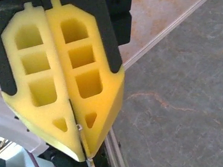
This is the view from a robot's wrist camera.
Need the camera-distance difference: the spot at x=127, y=136 minus the spot at x=52, y=77. In m, please. Round it. Tell me briefly. Roughly 0.40 m farther from the camera.
What's the straight distance from the spot at x=52, y=77 over to the spot at x=70, y=129 in m? Round it. Tell me briefly. 0.02 m or so.
Estimate the distance between the camera and the spot at x=219, y=88. In m, please. Round it. Tell me briefly. It's 0.42 m away.
How far does the camera sit from the spot at x=175, y=66 in m? Round it. Tell me briefly. 0.52 m from the camera.
I need the actual distance from the spot at x=44, y=12 to the spot at x=186, y=3, not the on-screen one. In m, please. Round it. Tell me briefly. I'd say 0.66 m.
